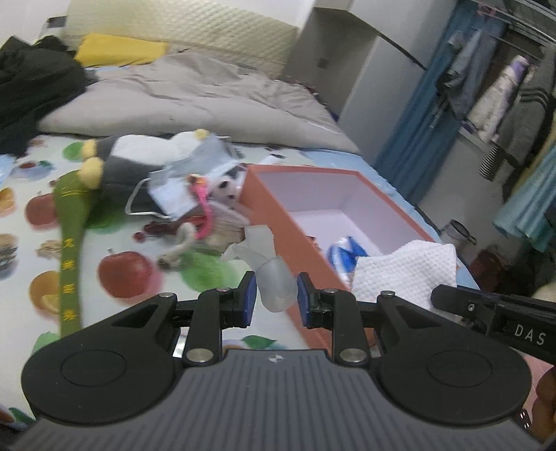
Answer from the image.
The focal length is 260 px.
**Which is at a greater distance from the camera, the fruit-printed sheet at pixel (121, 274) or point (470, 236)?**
Point (470, 236) is further.

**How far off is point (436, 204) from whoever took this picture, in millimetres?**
Close to 2184 millimetres.

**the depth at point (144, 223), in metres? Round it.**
It's roughly 0.41 metres from the lens.

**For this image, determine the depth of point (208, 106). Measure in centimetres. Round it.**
Point (208, 106) sits about 71 centimetres away.

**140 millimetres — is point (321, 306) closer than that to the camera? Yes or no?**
Yes.

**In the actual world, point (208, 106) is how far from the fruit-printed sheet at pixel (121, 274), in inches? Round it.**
Around 22 inches, point to point.

